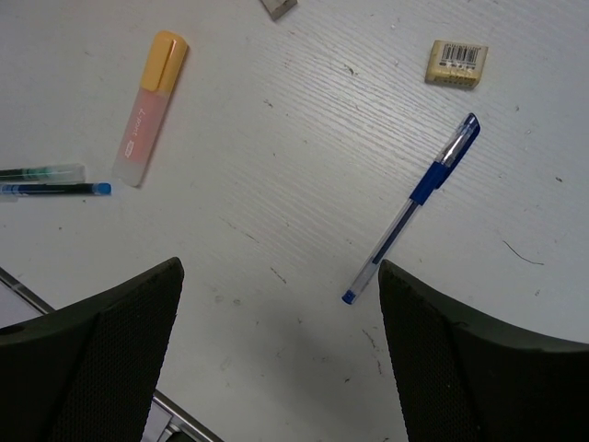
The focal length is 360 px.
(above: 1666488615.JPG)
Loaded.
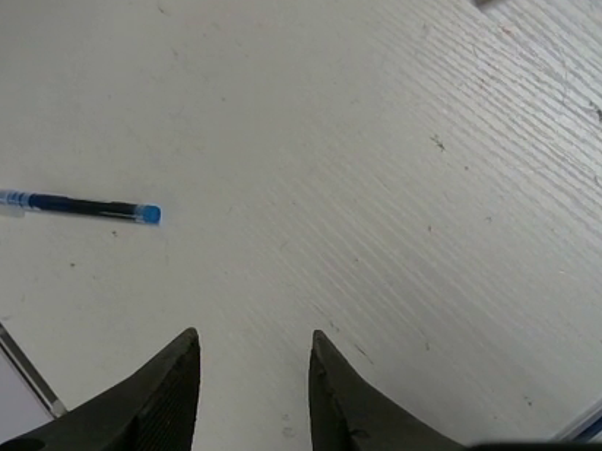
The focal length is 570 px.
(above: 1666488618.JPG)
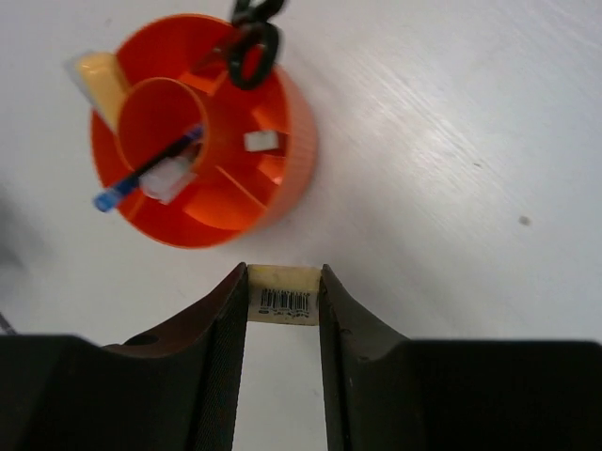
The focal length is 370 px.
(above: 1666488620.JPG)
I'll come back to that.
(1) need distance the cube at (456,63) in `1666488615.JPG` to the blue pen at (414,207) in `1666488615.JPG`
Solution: 0.093 metres
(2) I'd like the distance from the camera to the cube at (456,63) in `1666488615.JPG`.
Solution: 0.221 metres
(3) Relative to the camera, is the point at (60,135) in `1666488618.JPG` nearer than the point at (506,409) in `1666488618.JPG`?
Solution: no
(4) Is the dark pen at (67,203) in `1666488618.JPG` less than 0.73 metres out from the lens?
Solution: yes
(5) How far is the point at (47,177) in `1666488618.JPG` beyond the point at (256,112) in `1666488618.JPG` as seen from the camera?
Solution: 0.048 metres
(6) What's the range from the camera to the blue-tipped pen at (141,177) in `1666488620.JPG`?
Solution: 0.195 metres
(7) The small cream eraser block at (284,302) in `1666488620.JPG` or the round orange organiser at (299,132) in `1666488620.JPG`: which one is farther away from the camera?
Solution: the round orange organiser
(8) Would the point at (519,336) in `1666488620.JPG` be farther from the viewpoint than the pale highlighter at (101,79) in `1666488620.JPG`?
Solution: yes
